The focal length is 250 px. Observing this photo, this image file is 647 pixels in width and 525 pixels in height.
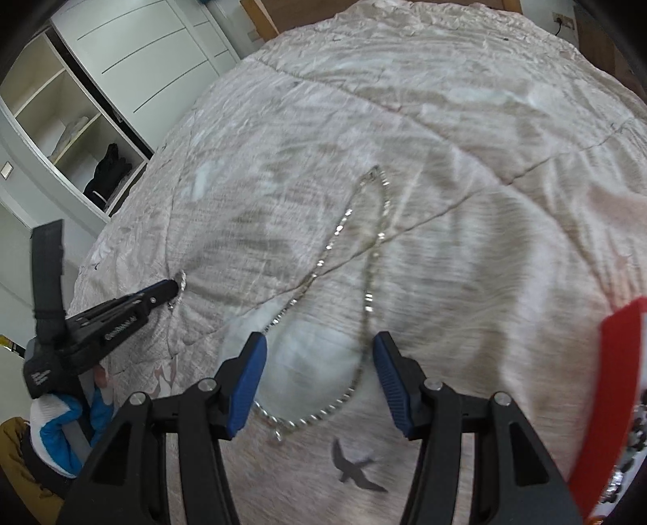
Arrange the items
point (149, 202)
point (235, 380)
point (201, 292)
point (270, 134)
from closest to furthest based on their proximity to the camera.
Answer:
point (235, 380) → point (201, 292) → point (270, 134) → point (149, 202)

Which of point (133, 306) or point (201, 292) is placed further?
point (201, 292)

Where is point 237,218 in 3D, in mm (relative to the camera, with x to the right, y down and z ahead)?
(-71, -46, 201)

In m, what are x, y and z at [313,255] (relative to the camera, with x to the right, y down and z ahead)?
(-0.004, -0.010, 0.152)

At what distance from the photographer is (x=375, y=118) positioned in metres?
0.20

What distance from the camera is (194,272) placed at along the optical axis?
0.640ft

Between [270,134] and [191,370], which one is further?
[270,134]

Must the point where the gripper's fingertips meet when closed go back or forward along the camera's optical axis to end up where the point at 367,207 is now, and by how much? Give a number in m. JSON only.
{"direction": "forward", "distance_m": 0.024}

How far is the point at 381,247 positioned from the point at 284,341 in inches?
2.97

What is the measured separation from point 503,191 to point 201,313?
22.6 cm

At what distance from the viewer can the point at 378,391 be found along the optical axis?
10.1 centimetres

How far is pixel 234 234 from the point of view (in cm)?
19.3

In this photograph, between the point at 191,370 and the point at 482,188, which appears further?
the point at 191,370

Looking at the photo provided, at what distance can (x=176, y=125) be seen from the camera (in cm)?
65.9

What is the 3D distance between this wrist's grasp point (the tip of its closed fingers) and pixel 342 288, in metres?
0.03

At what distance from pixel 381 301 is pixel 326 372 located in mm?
45

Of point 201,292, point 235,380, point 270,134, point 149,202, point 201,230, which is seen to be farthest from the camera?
point 149,202

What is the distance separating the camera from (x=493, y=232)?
0.11 meters

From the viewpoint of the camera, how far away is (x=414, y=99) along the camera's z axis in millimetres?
203

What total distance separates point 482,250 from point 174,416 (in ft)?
0.50

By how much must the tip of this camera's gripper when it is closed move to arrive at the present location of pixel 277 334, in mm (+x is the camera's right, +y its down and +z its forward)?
(-25, -1, 7)

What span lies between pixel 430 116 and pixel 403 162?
0.257ft

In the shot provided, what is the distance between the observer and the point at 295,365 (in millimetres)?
124

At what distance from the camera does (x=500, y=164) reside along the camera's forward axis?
0.418 feet

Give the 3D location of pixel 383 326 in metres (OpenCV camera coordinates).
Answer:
(0.031, 0.026, 0.116)

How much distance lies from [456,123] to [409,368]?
0.20 meters

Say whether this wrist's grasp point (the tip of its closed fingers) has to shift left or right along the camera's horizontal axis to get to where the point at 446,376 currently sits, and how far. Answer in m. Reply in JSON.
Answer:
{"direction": "right", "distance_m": 0.054}
